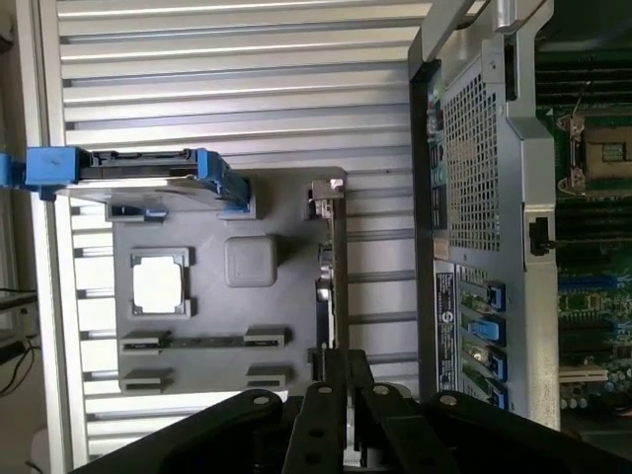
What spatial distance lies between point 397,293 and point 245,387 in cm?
16.5

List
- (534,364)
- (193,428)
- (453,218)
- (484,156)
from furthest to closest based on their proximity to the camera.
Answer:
1. (453,218)
2. (484,156)
3. (534,364)
4. (193,428)

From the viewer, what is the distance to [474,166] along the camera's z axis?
0.257 meters

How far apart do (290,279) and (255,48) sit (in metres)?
0.220

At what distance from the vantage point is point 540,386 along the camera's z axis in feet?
0.650

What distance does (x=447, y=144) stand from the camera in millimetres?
304

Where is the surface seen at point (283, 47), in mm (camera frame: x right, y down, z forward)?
(-30, -182, 364)

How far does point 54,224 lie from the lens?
37.0 centimetres

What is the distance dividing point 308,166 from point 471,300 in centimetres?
19.2

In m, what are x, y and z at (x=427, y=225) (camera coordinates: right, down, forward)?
(0.101, -0.014, 0.350)

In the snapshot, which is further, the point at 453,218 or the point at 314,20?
the point at 314,20

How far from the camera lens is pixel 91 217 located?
367 millimetres

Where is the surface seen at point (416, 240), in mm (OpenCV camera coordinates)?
(91, -1, 351)

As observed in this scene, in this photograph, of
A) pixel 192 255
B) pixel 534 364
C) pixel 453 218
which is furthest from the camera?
pixel 192 255

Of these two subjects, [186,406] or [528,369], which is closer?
[528,369]

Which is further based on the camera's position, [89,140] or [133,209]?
[89,140]

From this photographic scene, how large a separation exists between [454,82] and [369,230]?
14.5 centimetres

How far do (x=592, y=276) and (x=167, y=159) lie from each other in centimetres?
36.7

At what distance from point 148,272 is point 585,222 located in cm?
39.4

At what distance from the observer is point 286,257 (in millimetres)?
361

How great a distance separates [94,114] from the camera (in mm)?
370

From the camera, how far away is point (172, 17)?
365mm

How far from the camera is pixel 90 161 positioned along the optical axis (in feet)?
0.694
